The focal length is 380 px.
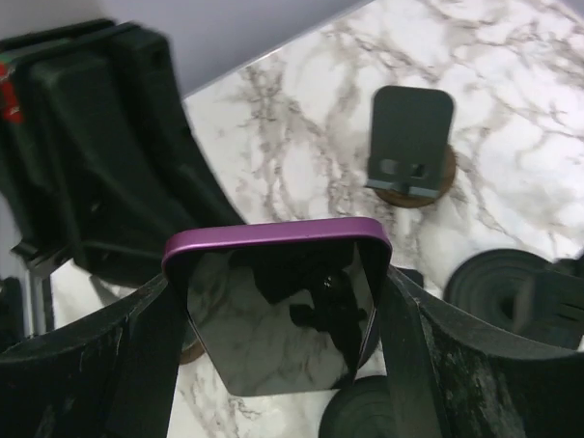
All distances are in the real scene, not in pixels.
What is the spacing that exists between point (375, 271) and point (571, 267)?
145 mm

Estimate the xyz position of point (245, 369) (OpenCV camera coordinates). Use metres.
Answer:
(-0.021, 0.067, 0.169)

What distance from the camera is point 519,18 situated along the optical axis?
0.438 m

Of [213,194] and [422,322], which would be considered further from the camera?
[213,194]

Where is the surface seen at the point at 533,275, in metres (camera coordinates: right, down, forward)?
(0.098, 0.023, 0.150)

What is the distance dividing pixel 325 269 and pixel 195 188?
7.6cm

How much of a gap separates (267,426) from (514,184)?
1.106 feet

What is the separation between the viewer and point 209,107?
0.521 m

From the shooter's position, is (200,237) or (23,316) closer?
(200,237)

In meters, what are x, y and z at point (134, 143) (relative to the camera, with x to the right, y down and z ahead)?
(-0.060, -0.029, 0.146)

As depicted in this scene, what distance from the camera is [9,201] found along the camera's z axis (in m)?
0.152

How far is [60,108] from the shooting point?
124mm

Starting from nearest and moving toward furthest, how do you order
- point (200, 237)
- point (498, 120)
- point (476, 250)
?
1. point (200, 237)
2. point (476, 250)
3. point (498, 120)

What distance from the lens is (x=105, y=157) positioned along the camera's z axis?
137 millimetres

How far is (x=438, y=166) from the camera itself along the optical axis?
0.336 meters

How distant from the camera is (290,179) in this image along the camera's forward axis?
1.458 feet

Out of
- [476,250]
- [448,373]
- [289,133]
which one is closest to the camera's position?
[448,373]

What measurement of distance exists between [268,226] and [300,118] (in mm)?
384

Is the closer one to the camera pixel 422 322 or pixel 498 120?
pixel 422 322

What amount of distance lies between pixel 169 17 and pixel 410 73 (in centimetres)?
31.3

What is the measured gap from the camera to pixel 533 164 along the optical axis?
373 millimetres

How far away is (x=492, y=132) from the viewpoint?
0.397m

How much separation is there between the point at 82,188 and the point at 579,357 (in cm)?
16.0
